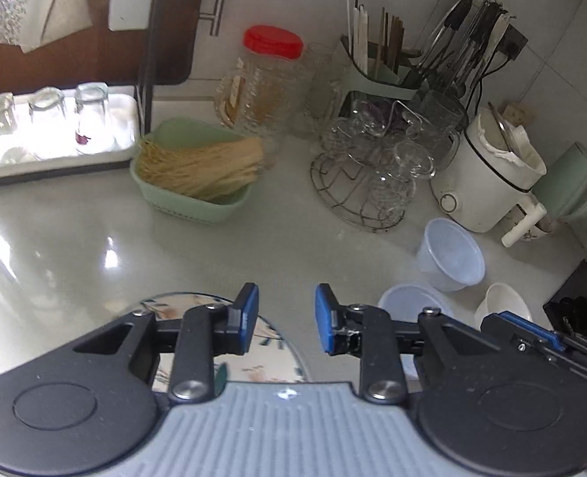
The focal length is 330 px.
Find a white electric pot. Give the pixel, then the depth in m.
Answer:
(489, 180), 0.490 m

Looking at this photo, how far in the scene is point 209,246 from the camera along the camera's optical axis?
1.242 feet

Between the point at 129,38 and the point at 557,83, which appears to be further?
the point at 557,83

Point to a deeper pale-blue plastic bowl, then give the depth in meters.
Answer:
[451, 253], 0.502 meters

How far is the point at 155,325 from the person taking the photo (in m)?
0.094

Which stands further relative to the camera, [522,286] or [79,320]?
[522,286]

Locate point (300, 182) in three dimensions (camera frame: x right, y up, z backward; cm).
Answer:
(1.1, 8.5, -49.7)

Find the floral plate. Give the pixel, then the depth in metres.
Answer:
(265, 357), 0.285 metres

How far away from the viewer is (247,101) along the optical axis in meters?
0.402

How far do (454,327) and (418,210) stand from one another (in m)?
0.506

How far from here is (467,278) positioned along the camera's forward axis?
1.484 ft

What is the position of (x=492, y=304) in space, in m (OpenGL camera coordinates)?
(0.310, -0.107, -0.447)

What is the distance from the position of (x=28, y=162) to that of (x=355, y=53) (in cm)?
51.5

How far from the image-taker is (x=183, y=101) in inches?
20.83

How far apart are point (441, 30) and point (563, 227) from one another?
766 millimetres

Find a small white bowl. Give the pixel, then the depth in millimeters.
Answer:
[504,302], 450 millimeters

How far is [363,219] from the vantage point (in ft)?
1.610

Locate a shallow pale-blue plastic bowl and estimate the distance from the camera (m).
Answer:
[409,297], 0.385 m

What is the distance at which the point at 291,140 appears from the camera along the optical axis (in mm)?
553

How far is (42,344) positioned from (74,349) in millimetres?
266

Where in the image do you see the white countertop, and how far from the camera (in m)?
(68, 246), 0.309 m

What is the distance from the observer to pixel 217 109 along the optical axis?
0.453 m

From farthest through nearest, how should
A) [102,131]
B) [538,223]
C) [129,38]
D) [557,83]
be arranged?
[557,83], [538,223], [102,131], [129,38]
